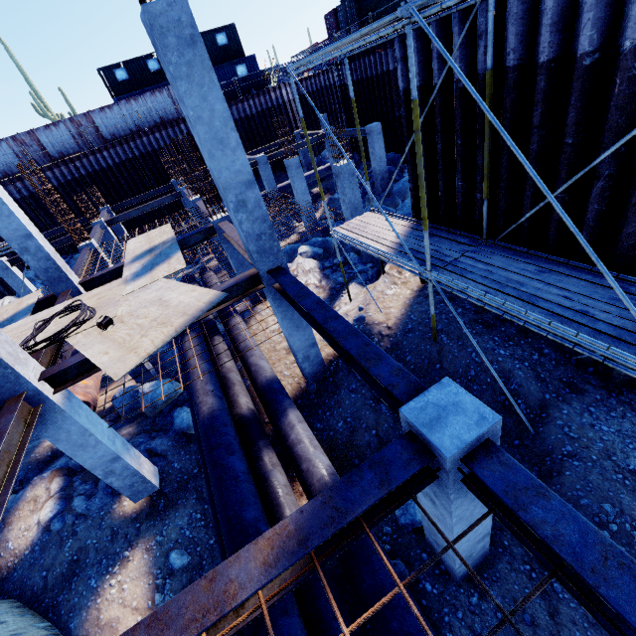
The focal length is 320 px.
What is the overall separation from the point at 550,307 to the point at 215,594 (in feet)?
17.4

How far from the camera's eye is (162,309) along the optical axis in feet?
21.2

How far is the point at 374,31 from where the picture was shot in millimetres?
5953

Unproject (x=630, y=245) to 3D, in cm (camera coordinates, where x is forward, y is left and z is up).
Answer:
(460, -452, 104)

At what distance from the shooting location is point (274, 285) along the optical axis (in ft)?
22.2

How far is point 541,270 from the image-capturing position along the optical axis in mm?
5453

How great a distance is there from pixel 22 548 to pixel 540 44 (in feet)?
46.1

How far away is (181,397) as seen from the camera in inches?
421

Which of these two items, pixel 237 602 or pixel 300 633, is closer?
pixel 237 602

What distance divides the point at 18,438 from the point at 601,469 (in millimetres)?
9104

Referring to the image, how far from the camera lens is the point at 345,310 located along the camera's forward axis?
1058 cm

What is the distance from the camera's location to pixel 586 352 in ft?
13.7

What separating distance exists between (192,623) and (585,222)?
6.79 m

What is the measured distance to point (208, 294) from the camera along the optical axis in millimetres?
6422

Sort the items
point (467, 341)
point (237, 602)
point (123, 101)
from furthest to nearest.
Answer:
point (123, 101) > point (467, 341) > point (237, 602)

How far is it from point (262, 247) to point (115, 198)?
25.1 m

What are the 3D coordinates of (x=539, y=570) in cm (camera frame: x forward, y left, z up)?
(444, -309, -353)

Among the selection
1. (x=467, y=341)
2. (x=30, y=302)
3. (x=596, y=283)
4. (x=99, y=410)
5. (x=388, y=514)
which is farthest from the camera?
(x=99, y=410)

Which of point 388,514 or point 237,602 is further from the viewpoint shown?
point 388,514

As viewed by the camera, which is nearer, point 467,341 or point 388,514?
point 388,514

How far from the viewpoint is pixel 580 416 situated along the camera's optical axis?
5562 mm

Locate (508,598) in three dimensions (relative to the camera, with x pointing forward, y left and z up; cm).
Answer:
(431, -258, -380)

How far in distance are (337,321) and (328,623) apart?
12.9 feet
